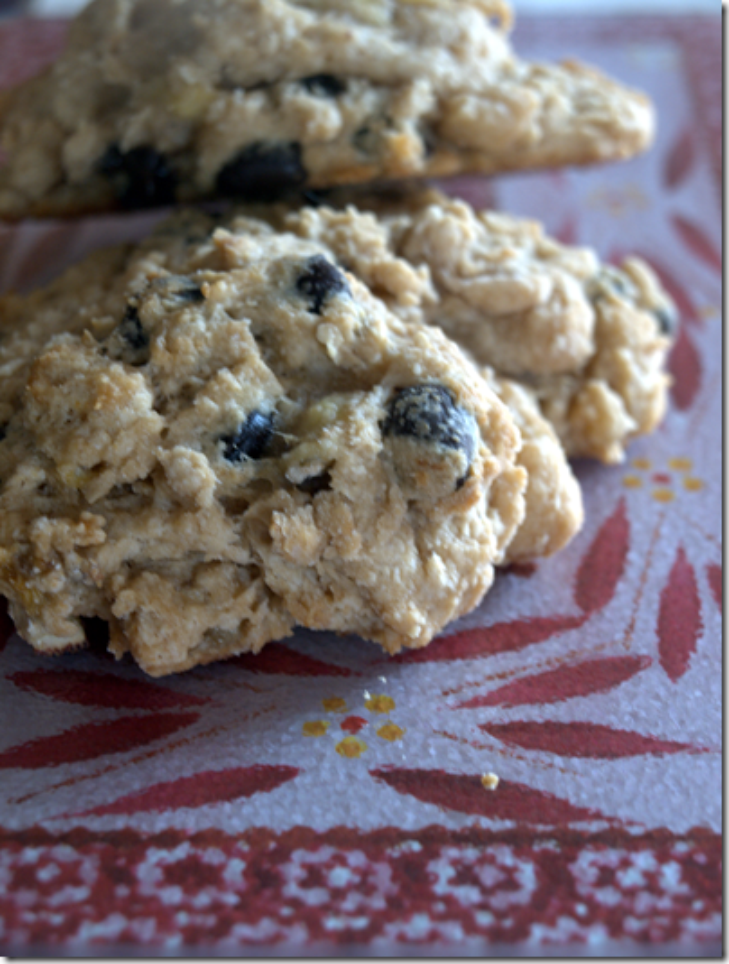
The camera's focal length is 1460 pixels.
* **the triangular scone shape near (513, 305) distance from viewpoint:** 23.0 centimeters
